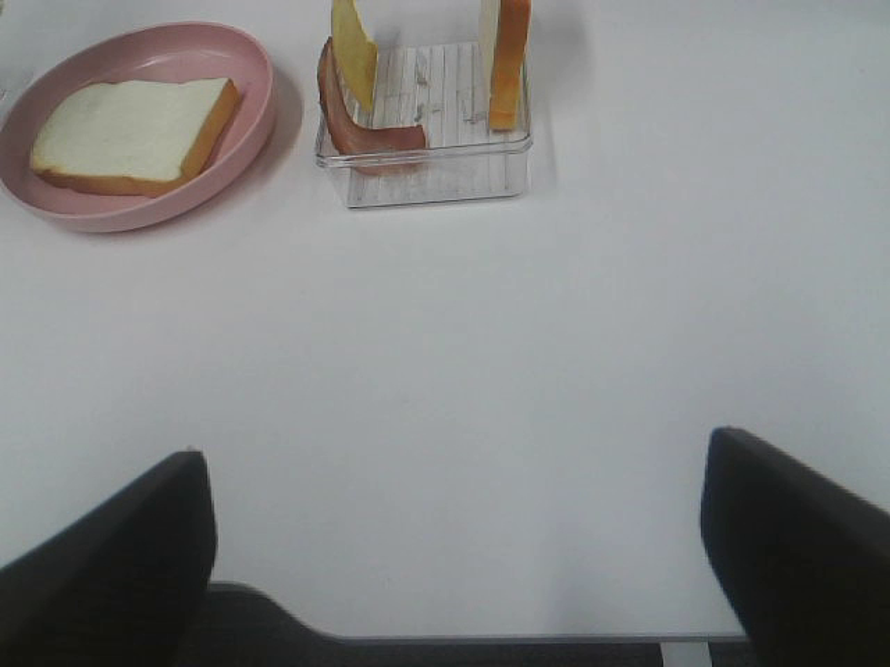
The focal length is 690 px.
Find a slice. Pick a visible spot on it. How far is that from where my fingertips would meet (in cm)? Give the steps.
Where the fingertips would meet: pixel (446, 489), depth: about 12.0 cm
Slice: pixel (131, 138), depth: about 48.4 cm
Forward = object depth - fingertip depth = 48.4 - 12.0 = 36.4 cm
Right of the fingertips: about -21.7 cm
Down from the fingertips: about -14.9 cm
Distance = sqrt(forward^2 + right^2 + down^2) = sqrt(36.4^2 + (-21.7)^2 + (-14.9)^2) = 44.9 cm
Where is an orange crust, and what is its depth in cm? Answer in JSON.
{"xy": [85, 184], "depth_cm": 47.8}
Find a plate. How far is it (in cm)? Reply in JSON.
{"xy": [171, 52], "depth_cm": 56.5}
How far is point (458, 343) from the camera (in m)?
0.390
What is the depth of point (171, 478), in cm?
10.4
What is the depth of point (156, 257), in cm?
45.7
